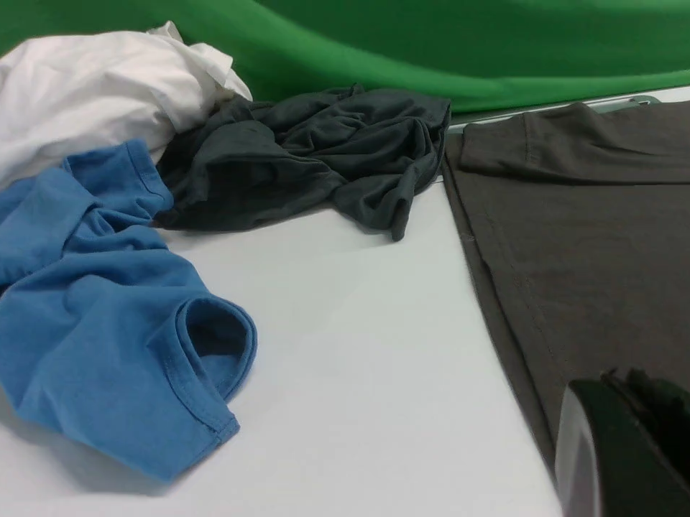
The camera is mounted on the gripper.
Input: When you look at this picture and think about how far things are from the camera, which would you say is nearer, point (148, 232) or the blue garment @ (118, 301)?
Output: the blue garment @ (118, 301)
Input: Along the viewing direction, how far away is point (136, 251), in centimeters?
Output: approx. 41.8 cm
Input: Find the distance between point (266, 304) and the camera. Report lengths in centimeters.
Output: approx. 42.4 cm
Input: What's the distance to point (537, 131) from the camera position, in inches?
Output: approx. 22.5 in
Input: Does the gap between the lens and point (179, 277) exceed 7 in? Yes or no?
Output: yes
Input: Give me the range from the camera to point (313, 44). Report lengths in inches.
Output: approx. 23.5 in
